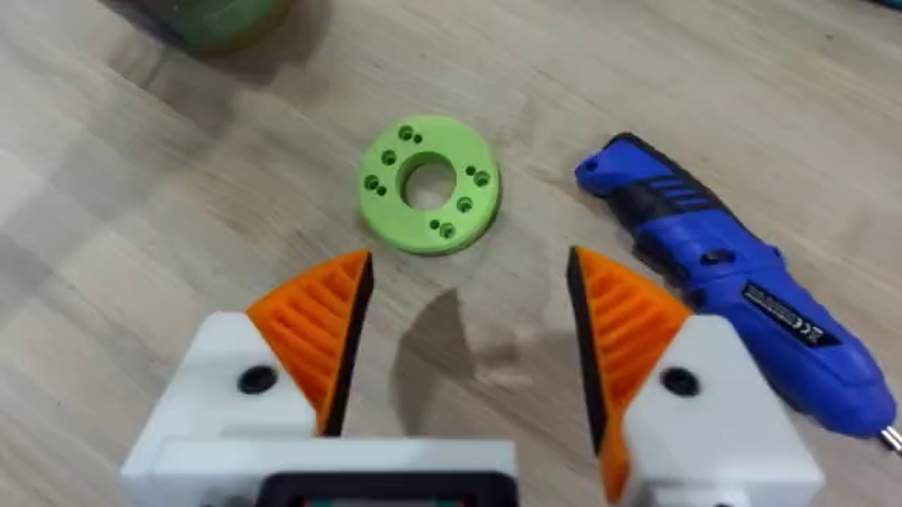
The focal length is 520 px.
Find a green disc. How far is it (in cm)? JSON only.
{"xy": [430, 140], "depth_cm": 32.5}
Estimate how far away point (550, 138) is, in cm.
33.9
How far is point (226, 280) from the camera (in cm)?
34.0
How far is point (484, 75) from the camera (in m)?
0.352
